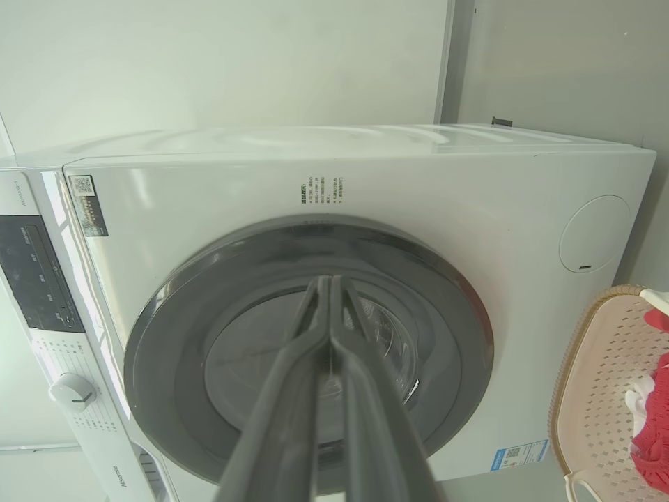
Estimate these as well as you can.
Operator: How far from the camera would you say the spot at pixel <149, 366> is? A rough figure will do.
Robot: 417 mm
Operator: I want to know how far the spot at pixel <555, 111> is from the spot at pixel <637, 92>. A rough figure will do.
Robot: 170 mm
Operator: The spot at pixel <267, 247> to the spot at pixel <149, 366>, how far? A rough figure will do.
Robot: 213 mm
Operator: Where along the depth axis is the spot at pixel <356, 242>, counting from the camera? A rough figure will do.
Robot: 393 mm
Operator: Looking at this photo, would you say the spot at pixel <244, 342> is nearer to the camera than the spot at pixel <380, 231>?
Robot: no
